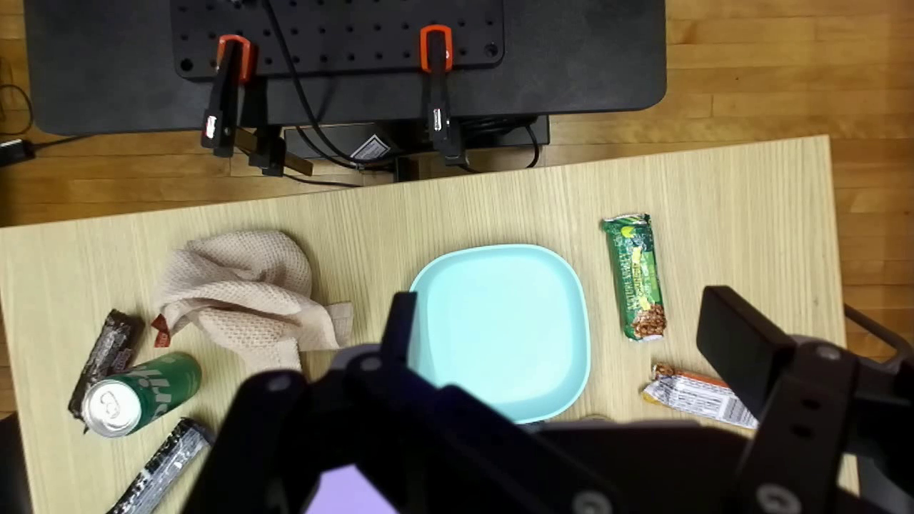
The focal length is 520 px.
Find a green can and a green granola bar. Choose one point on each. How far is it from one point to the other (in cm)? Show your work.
Green can: at (128, 398), depth ≈ 46.8 cm
Green granola bar: at (630, 234), depth ≈ 53.1 cm
Offset across the image ≈ 49.3 cm
Depth offset = 53.1 - 46.8 = 6.3 cm
Straight-line distance = √(offset across the image² + depth offset²) = √(49.3² + 6.3²) = 49.7 cm
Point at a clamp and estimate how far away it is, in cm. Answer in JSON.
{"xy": [436, 38], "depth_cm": 48.0}
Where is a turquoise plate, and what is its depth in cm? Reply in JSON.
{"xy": [500, 343], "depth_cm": 56.2}
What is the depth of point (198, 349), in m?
0.57
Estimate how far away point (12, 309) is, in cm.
57.3
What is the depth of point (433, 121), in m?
0.47
